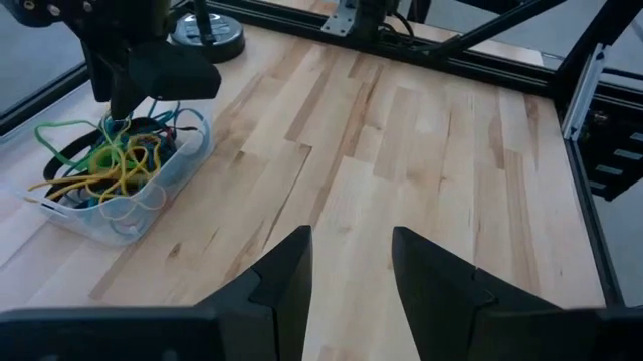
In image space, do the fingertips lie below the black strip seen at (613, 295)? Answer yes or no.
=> no
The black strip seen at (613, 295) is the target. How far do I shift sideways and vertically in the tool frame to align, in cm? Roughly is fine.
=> right by 30, down by 17
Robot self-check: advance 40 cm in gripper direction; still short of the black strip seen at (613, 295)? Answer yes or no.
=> no
